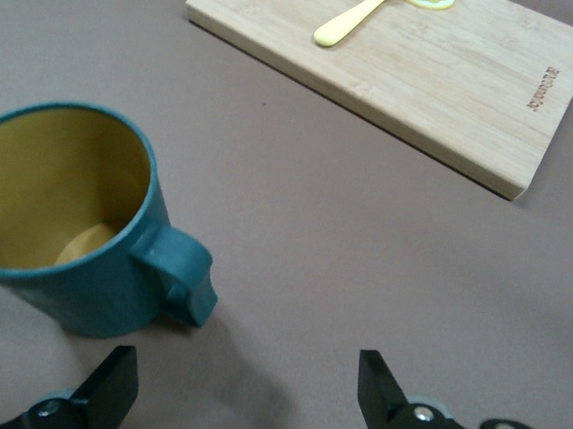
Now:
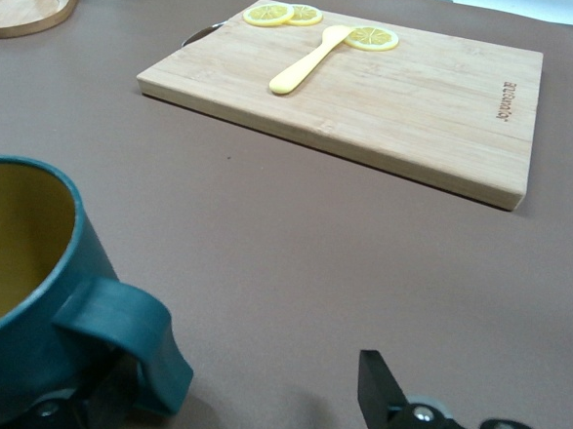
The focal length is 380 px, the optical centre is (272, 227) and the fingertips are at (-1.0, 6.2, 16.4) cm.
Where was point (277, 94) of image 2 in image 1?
[320, 45]
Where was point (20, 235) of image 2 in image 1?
[89, 165]
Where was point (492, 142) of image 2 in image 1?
[514, 132]
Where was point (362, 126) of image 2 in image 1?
[395, 94]
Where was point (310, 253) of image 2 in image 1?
[324, 208]
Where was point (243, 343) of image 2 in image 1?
[254, 276]
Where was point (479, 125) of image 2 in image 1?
[507, 111]
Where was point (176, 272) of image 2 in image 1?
[204, 206]
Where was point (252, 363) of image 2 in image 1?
[259, 293]
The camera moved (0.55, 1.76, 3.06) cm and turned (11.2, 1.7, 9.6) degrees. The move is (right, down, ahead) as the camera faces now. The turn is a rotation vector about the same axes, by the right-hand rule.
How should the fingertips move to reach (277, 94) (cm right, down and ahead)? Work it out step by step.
In image 1: (320, 45)
Lens distortion: small
Without the rotation = (320, 45) rotated by (-11.2, -1.7, -9.6) degrees = (283, 125)
Parallax in y = 125 - 94 = 31 px
Pixels from centre = 125 - 227 = -102 px
Depth = (focal length * move down - pixels from centre * move ahead) / parallax = (380 * 1.76 - (-102) * 3.06) / 31 = (668.8 - (-312.12)) / 31 = 980.92 / 31 = 31.6 cm
Right of the camera = (x - centre x) * depth / focal length = (277 - 272) * 31.6 / 380 = 0.4 cm
Down from the camera = (y - centre y) * depth / focal length = (94 - 227) * 31.6 / 380 = -11.1 cm
Offset = (right, down, depth) - fingertips = (0.4, -11.1, 31.6) - (-1.0, 6.2, 16.4) = (1.4, -17.3, 15.2) cm
Is that point where the fingertips would close? no
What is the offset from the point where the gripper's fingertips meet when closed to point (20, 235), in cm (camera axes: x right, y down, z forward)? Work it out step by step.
In image 1: (89, 165)
Lens distortion: small
Without the rotation = (89, 165) rotated by (-11.2, -1.7, -9.6) degrees = (74, 272)
Parallax in x = 74 - 20 = 54 px
Pixels from centre = 74 - 272 = -198 px
Depth = (focal length * move right - pixels from centre * move ahead) / parallax = (380 * 0.55 - (-198) * 3.06) / 54 = (209 - (-605.88)) / 54 = 814.88 / 54 = 15.1 cm
Right of the camera = (x - centre x) * depth / focal length = (20 - 272) * 15.1 / 380 = -10.0 cm
Down from the camera = (y - centre y) * depth / focal length = (235 - 227) * 15.1 / 380 = 0.3 cm
Offset = (right, down, depth) - fingertips = (-10.0, 0.3, 15.1) - (-1.0, 6.2, 16.4) = (-9.0, -5.9, -1.3) cm
Is that point where the fingertips would close? no
